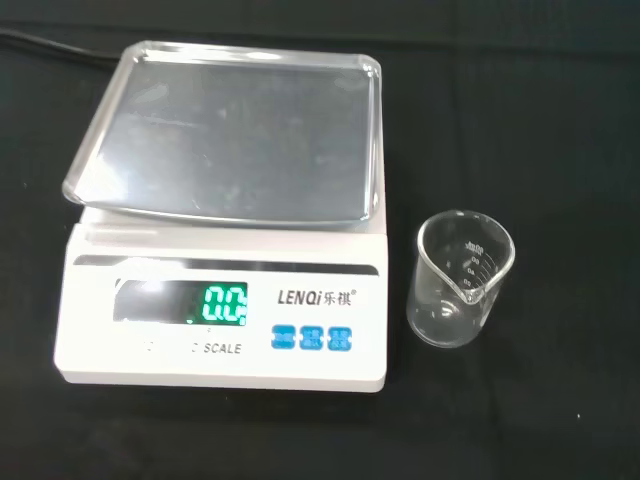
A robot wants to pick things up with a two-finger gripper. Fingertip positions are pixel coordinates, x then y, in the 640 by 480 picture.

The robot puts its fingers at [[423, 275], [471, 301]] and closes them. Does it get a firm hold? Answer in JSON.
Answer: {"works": false, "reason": "too_narrow"}

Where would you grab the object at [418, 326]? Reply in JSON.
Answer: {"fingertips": [[395, 254], [520, 296]]}

